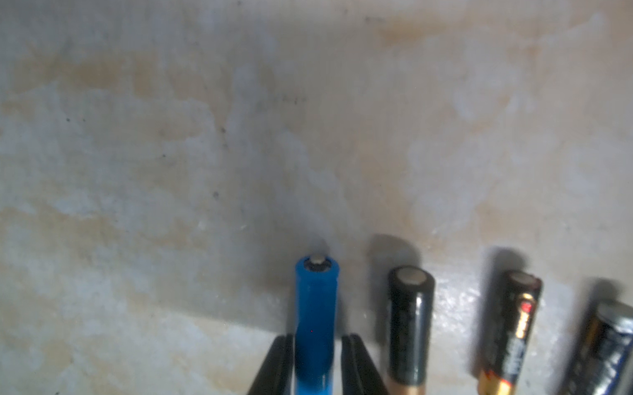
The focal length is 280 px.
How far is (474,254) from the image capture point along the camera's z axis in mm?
87

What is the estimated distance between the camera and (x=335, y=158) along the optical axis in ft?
0.280

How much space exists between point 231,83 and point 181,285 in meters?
0.071

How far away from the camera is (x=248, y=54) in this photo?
0.266ft

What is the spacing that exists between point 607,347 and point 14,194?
204 mm

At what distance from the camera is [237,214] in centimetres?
9.5

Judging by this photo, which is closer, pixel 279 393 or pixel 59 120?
pixel 279 393

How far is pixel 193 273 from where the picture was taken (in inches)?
4.09

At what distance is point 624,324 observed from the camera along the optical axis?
7.7 cm

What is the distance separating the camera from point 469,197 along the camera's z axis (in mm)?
82

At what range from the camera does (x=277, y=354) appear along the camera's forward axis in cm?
8.4

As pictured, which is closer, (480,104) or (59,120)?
(480,104)

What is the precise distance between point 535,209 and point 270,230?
82 mm

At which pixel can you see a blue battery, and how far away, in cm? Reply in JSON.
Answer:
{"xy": [317, 302], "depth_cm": 8.6}

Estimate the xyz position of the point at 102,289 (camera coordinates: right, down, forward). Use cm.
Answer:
(-8.3, 3.3, 11.2)

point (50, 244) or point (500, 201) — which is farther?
point (50, 244)

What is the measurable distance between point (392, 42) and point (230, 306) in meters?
0.099

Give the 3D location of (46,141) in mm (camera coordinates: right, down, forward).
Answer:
(-93, -18, 98)
